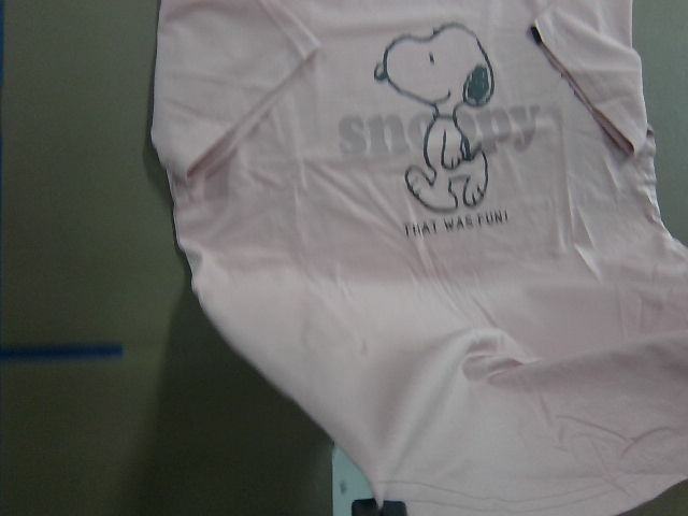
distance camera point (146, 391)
16.2 inches.
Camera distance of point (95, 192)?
15.6 inches.
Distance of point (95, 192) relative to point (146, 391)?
6.5 inches.
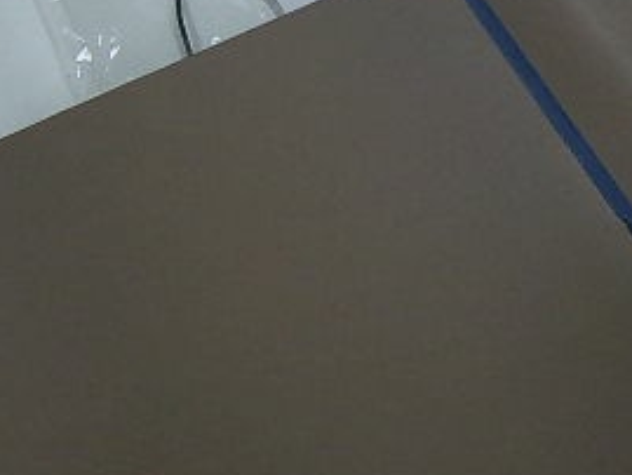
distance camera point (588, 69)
22.8 inches.
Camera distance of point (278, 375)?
20.8 inches.
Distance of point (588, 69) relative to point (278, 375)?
9.2 inches.
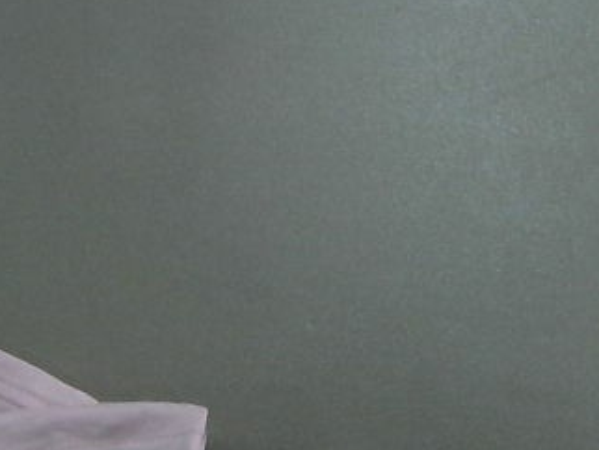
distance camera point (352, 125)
11.2 inches.
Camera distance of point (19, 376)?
10.0 inches.
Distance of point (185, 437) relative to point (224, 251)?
2.3 inches.
